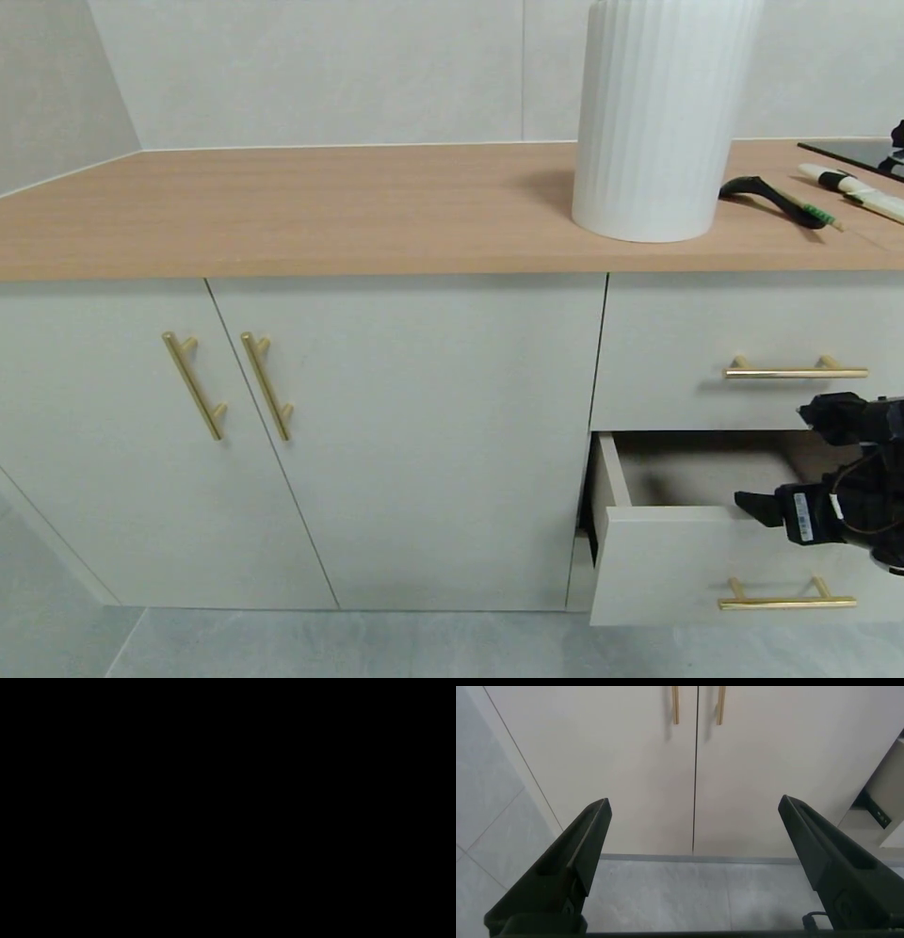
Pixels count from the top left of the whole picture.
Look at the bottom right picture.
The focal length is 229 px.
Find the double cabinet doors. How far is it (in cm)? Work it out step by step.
Pixel: (750, 777)
Opposite edges: (531, 771), (873, 771)
Apparent span = 873 - 531 = 342 px
Physical span ~ 76.5 cm
Distance from the camera = focal length * physical span / apparent span = 229 * 76.5 / 342 = 51.2 cm
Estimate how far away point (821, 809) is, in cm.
56.6
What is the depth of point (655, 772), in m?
0.518
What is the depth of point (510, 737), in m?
0.478
